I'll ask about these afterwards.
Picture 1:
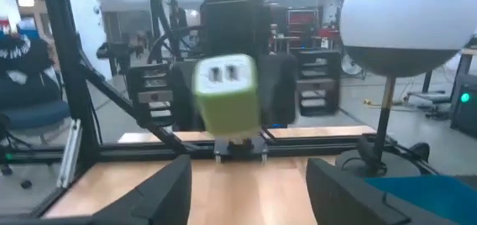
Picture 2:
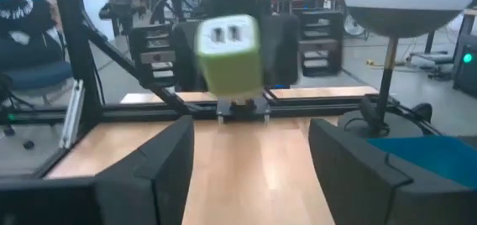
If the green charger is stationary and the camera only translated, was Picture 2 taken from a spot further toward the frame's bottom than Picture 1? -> Yes.
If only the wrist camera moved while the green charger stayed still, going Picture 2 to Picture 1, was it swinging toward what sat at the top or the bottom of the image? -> The top.
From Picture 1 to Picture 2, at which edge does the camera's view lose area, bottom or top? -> Top.
